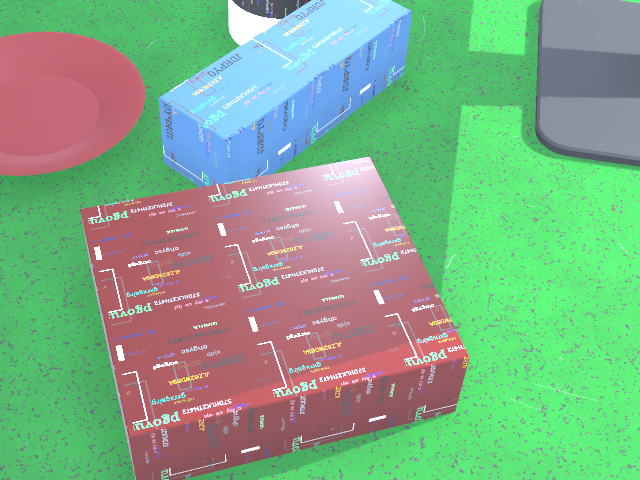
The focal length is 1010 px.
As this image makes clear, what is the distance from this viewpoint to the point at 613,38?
899mm

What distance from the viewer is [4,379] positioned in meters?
0.639

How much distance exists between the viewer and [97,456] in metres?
0.606

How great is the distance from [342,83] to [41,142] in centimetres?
23.8

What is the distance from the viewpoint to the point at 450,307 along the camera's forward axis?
2.285ft

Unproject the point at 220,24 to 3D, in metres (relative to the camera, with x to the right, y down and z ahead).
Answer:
(-0.089, -0.192, 0.902)

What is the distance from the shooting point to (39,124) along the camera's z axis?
0.795 m

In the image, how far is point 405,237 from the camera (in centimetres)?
65.6

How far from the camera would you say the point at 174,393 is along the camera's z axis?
1.861 ft

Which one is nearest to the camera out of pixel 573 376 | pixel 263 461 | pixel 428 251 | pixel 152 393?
pixel 152 393

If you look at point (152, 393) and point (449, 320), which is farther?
point (449, 320)

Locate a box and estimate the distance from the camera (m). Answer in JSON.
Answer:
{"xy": [267, 318], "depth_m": 0.606}

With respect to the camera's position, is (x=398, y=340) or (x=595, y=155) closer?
(x=398, y=340)

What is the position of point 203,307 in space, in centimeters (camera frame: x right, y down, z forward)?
(-7.0, 4.1, 60.9)

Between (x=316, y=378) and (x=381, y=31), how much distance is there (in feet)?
1.084

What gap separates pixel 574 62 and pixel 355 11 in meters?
0.203

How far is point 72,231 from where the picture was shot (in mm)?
727

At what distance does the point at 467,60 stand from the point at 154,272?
0.389m
